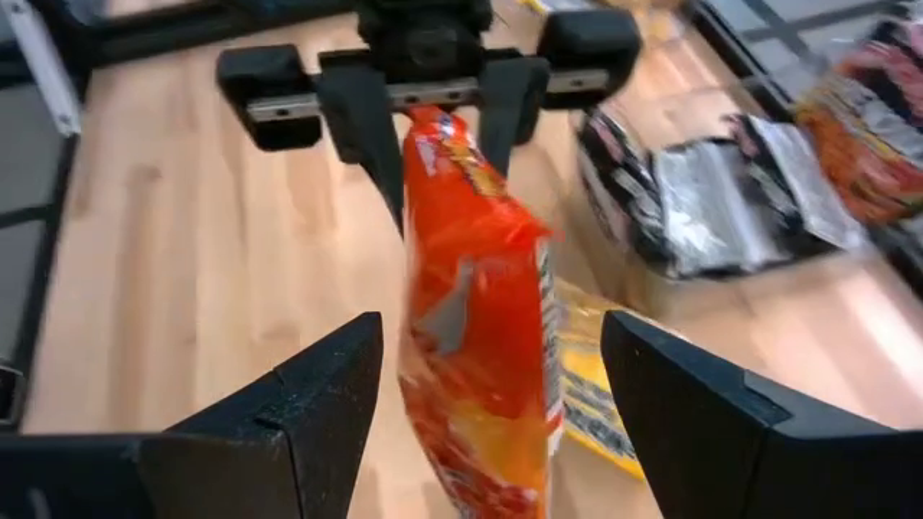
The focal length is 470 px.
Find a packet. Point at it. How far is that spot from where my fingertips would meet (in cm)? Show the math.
Where the fingertips would meet: at (501, 337), depth ≈ 10.9 cm
Packet: at (479, 362), depth ≈ 11.0 cm
Ahead = object depth − fingertip depth = 11.0 − 10.9 = 0.1 cm
Right of the fingertips ≈ -0.5 cm
Down from the fingertips ≈ 0.6 cm
Total distance = √(ahead² + right² + down²) = √(0.1² + (-0.5)² + 0.6²) = 0.8 cm
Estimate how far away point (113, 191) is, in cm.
49.5
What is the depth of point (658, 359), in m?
0.082
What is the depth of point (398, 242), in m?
0.435
